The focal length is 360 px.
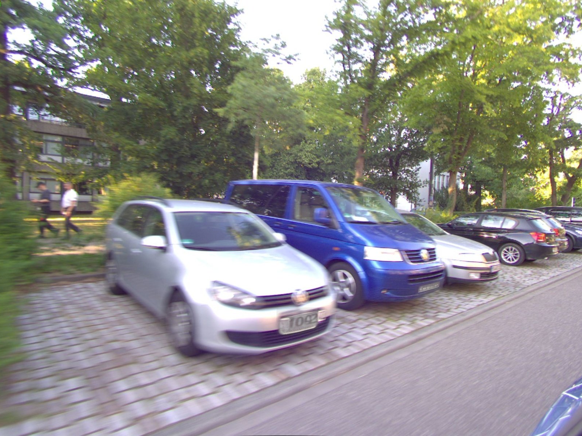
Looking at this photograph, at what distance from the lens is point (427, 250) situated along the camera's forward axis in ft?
17.4

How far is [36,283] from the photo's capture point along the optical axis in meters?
5.64

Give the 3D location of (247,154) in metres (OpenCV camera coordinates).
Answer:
(-2.07, -2.89, 16.93)

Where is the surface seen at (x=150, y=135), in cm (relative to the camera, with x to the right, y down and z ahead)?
(-705, -396, 1788)

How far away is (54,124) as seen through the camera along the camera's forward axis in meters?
35.2

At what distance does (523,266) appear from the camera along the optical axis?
9748 millimetres

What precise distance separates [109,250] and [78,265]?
152 cm

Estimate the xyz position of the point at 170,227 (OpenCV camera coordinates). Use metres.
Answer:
(-1.63, 0.12, 4.83)

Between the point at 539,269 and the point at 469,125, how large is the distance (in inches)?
352

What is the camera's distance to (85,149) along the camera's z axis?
1227 inches

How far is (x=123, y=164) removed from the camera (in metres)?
14.8

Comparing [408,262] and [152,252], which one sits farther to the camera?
[408,262]

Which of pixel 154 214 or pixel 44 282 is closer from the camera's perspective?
pixel 154 214

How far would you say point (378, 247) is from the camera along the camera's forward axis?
5036 millimetres

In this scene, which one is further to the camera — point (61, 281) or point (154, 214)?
point (61, 281)

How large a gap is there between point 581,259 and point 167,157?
15.2 m

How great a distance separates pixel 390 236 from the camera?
514 cm

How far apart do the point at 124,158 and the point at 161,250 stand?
13645mm

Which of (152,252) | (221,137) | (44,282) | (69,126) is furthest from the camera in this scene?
(69,126)

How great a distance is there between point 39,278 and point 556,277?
10.4 metres

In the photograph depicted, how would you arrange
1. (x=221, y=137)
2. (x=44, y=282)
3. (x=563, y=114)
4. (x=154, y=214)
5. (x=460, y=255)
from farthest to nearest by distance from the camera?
(x=563, y=114) → (x=221, y=137) → (x=460, y=255) → (x=44, y=282) → (x=154, y=214)

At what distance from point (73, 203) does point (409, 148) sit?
20.4 meters

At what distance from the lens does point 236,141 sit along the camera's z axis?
54.9 ft
